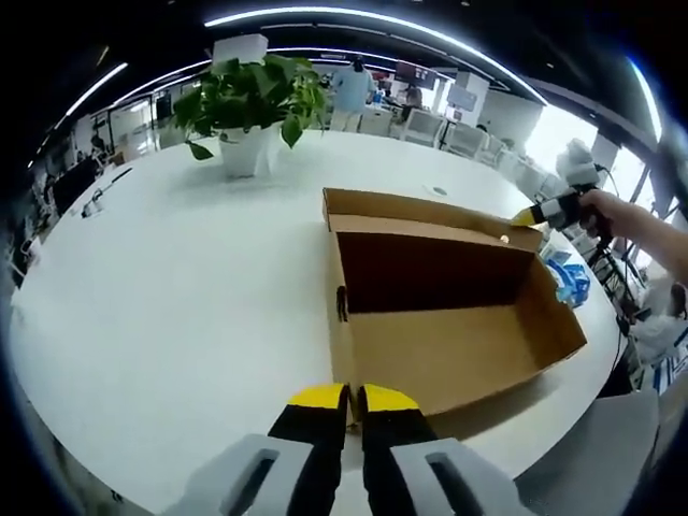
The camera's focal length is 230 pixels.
Q: What's the camera's distance to the round white desk @ <183, 290>?
[A] 23 centimetres [B] 68 centimetres [C] 13 centimetres [D] 40 centimetres
A: [A]
Q: What distance separates the open brown cardboard shoe box @ <446, 312> from the camera?
[A] 17 centimetres [B] 25 centimetres
A: [B]
Q: In terms of distance to the camera, which is greater: the surface at <429, 335> or the surface at <413, 91>?
[A] the surface at <413, 91> [B] the surface at <429, 335>
A: [A]
Q: I want to know how far the surface at <268, 140> is from the camera.
[A] 177 centimetres [B] 107 centimetres [C] 65 centimetres [D] 40 centimetres
A: [D]
Q: Can you tell how far the surface at <507, 124> is from the camera?
[A] 191 centimetres [B] 342 centimetres
A: [B]
Q: Which is nearest the camera out of the surface at <208, 255> and the surface at <296, 438>?
[A] the surface at <208, 255> [B] the surface at <296, 438>
A: [B]
Q: Give the depth of the surface at <474, 385> relative to the camera.
[A] 11 centimetres [B] 34 centimetres [C] 59 centimetres [D] 19 centimetres
A: [D]
